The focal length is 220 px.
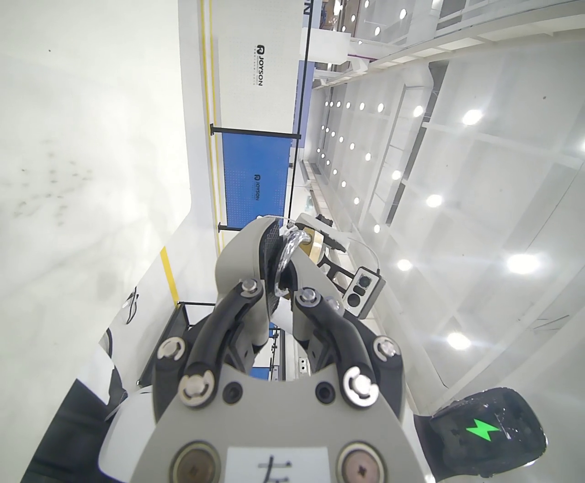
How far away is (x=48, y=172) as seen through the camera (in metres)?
0.21

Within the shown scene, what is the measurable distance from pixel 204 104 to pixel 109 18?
2843mm

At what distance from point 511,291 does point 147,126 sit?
7.54 meters

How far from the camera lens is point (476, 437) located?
0.43m

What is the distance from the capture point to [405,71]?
7.82m

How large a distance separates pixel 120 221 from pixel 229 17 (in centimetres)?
302.9

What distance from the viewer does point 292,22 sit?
222.8cm

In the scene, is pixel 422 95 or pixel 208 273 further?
pixel 422 95

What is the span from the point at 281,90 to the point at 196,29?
3.486 feet

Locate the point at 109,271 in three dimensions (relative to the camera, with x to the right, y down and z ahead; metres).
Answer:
(-0.275, 0.044, 0.333)

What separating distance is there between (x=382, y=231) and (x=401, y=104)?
4.90 m

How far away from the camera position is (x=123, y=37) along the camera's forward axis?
11.12 inches

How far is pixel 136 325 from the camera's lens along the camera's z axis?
1.62 metres

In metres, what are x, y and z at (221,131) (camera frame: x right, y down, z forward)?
(-0.841, -1.498, 2.895)

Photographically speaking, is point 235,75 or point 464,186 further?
point 464,186

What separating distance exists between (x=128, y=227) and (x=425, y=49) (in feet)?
30.72

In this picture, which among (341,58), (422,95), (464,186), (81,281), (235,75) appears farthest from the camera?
(341,58)

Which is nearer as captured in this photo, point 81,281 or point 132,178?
point 81,281

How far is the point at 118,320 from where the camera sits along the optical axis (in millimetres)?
1400

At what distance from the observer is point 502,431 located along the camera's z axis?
0.42 m

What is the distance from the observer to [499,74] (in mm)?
5126

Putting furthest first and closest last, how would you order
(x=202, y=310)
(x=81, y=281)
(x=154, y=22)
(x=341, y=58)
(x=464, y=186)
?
(x=341, y=58), (x=464, y=186), (x=202, y=310), (x=154, y=22), (x=81, y=281)

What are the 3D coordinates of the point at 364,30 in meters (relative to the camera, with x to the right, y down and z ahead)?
(3.363, -8.949, 8.637)
